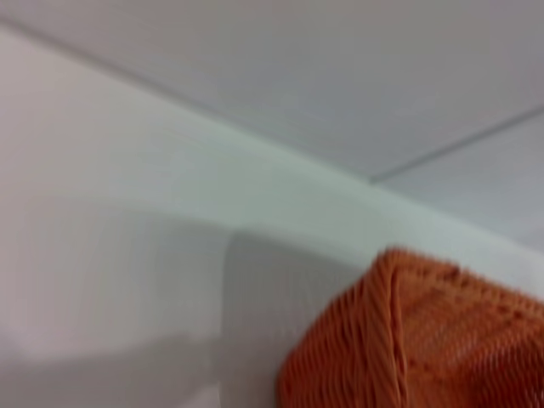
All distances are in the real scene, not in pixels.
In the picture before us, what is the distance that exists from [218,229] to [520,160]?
0.878 feet

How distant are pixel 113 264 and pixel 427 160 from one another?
0.881 ft

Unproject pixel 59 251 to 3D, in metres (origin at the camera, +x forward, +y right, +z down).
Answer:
(0.223, -0.088, 0.019)

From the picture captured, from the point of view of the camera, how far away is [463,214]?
1.733 feet

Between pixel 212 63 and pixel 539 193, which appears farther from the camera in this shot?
pixel 539 193

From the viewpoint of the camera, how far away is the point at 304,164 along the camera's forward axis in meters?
0.372

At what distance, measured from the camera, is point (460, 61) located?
0.966 ft

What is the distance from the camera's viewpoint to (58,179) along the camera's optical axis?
233 millimetres

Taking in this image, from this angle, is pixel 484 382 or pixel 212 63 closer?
pixel 212 63

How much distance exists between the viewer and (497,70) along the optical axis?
30.6cm

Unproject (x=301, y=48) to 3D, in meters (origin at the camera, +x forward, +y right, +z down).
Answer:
(0.273, 0.018, -0.083)

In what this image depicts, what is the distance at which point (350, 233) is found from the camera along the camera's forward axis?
0.385m

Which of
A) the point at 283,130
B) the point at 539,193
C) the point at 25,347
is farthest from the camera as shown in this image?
the point at 539,193

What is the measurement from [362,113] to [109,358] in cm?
21.3

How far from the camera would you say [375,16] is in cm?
25.6

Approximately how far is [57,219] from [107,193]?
0.095 feet

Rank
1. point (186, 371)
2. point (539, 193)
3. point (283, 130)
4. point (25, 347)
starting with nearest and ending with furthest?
point (25, 347) < point (186, 371) < point (283, 130) < point (539, 193)

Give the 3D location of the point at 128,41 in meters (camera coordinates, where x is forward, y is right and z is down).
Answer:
(0.258, -0.068, -0.082)

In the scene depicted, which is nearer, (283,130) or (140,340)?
(140,340)

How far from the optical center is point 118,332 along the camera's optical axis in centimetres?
22.9

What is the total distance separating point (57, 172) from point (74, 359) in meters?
0.082

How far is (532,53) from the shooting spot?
0.292 metres

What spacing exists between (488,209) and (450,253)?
2.69 inches
